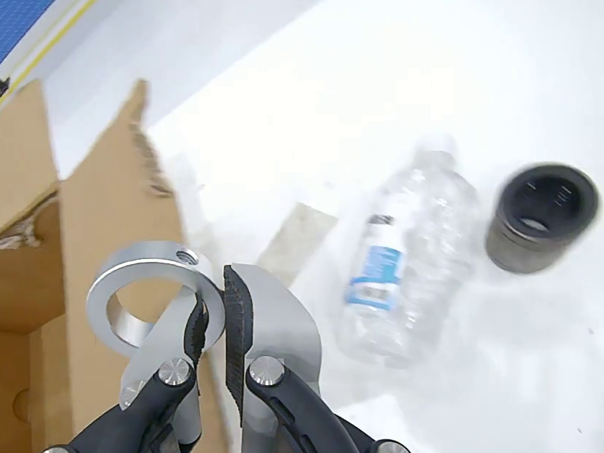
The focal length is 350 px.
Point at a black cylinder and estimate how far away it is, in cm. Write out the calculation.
Pixel: (542, 217)
Edge pixels: (504, 187), (571, 246)
Apparent size = √((571 - 504)² + (246 - 187)²) = 89 px
True size ≈ 5.1 cm
Depth = focal length × true size / apparent size = 350 × 5.1 / 89 = 20.1 cm
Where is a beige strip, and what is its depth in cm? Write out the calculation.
Pixel: (300, 236)
Edge pixels: (279, 228), (313, 253)
Apparent size = √((313 - 279)² + (253 - 228)²) = 42 px
True size ≈ 4.4 cm
Depth = focal length × true size / apparent size = 350 × 4.4 / 42 = 36.7 cm
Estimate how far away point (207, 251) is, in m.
0.400
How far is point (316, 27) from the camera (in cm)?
40.2
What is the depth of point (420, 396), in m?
0.260
